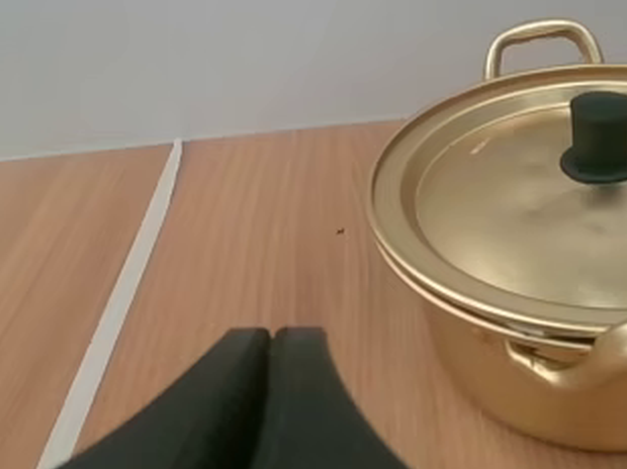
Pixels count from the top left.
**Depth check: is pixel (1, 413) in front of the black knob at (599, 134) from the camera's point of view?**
no

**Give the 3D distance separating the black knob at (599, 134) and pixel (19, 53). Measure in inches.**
14.5

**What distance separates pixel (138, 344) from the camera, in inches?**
14.0

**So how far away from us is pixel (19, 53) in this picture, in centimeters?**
48.8

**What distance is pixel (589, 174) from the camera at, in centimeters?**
26.4

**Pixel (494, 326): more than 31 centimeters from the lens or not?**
no

